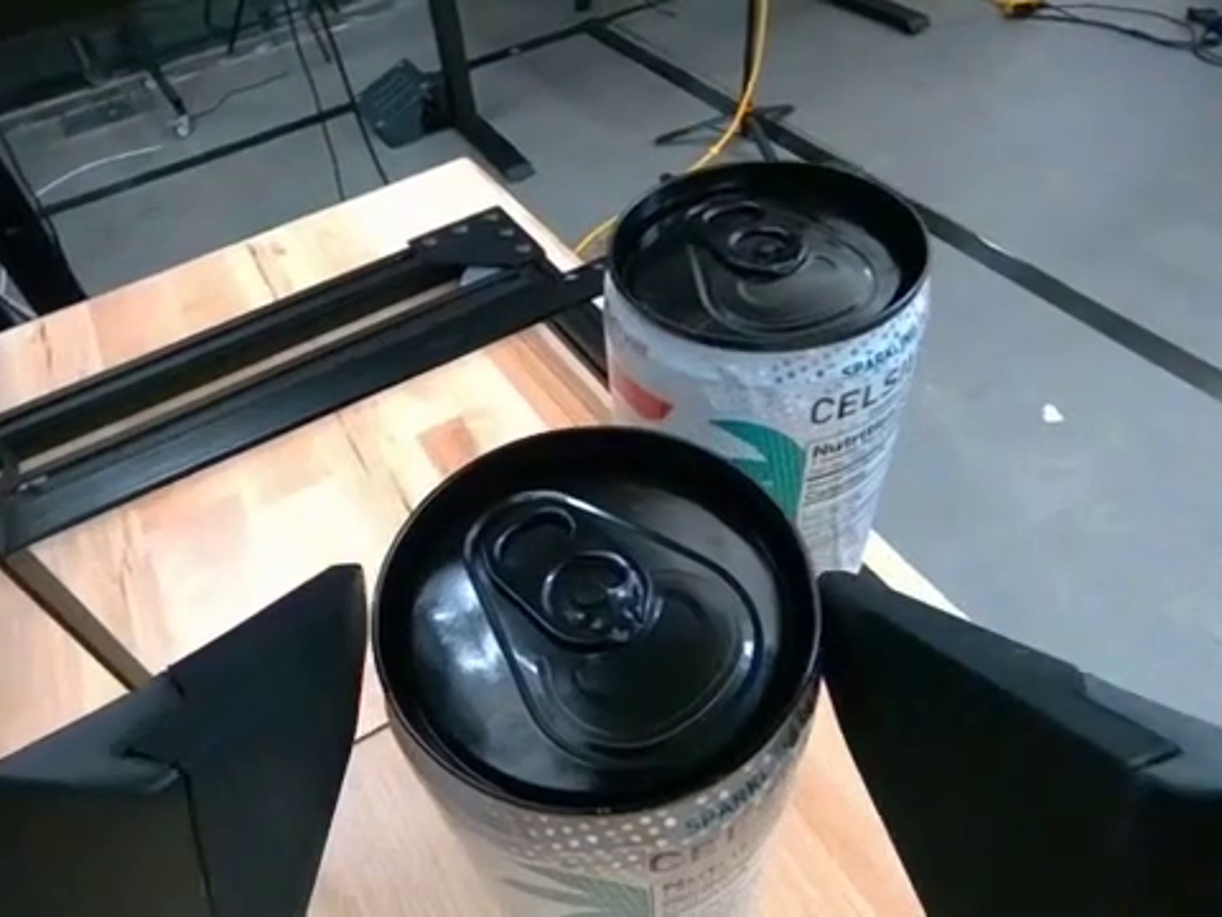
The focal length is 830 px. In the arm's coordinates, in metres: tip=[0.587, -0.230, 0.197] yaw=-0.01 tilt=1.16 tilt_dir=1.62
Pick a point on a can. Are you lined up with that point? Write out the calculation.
Can: pixel (591, 635)
Where the gripper would land if lowered straight down: (615, 597)
Gap right in the picture ≈ -0.003 m
Gap up in the picture ≈ -0.011 m
Picture right, in the arm's axes = (cos(yaw), sin(yaw)) = (cos(-0.01), sin(-0.01)) = (1.000, -0.010)
Picture up, in the arm's axes = (-sin(yaw), cos(yaw)) = (0.010, 1.000)
Move = gap right × picture right + gap up × picture up = -0.003 × (1.000, -0.010) + (-0.011) × (0.010, 1.000) = (-0.003, -0.011) m
Goal = tip + move = (0.587, -0.230) + (-0.003, -0.011) = (0.584, -0.241) m
Length of the move = √((-0.003)² + (-0.011)²) = 0.011 m
Lined up (within 0.02 m)? 0.011 < 0.02, so yes
